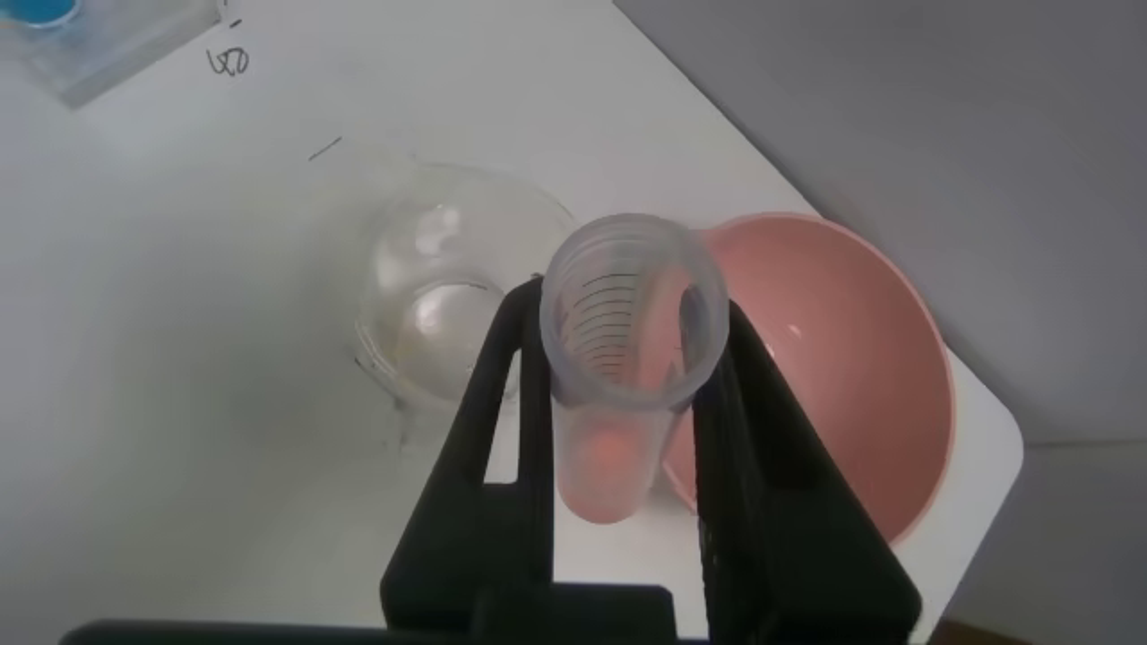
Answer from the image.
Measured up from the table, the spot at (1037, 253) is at 8.1 centimetres.
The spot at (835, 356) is 3.3 centimetres above the table.
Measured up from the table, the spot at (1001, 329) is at 3.2 centimetres.
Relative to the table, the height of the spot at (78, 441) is 0.0 centimetres.
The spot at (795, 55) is 6.3 centimetres above the table.
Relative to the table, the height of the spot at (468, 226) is 0.0 centimetres.
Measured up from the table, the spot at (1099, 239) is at 10.6 centimetres.
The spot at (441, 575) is 20.7 centimetres above the table.
